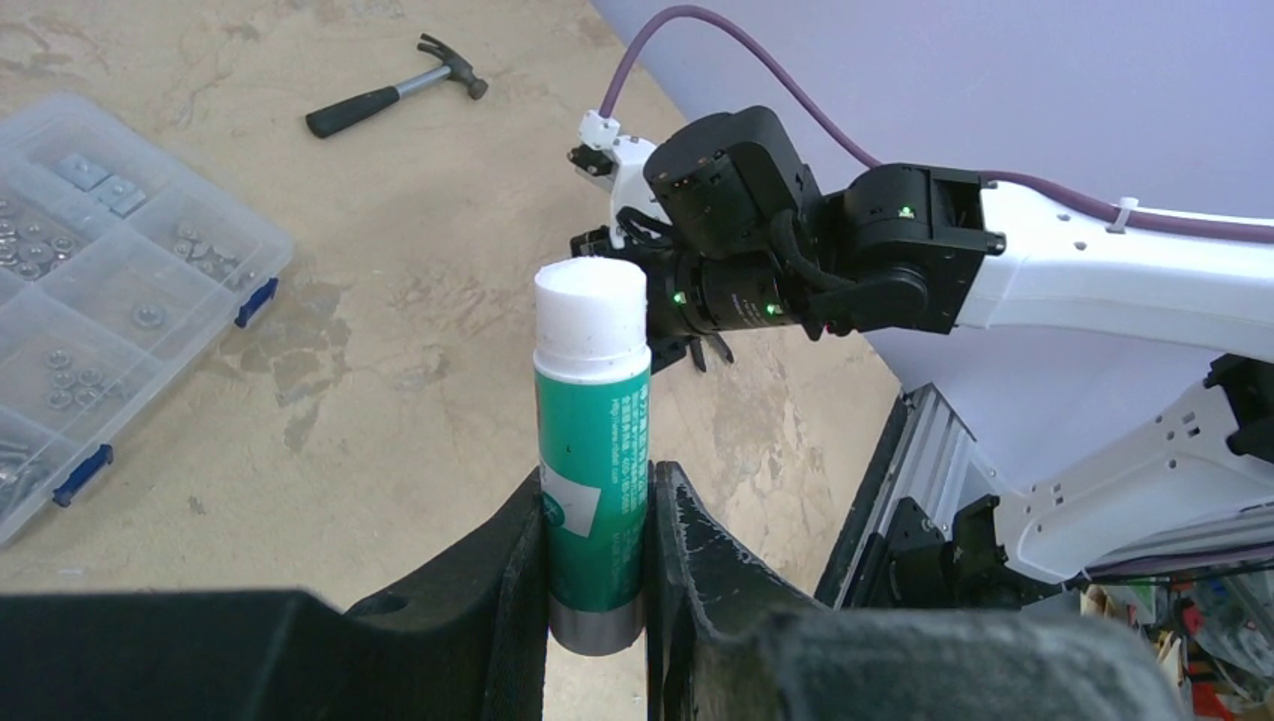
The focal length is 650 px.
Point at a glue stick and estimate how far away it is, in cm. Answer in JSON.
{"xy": [591, 289], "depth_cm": 9.5}
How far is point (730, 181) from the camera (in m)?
0.309
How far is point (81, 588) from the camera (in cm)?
29.6
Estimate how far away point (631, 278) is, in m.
0.100
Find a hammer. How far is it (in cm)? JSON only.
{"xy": [356, 108], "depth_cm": 48.1}
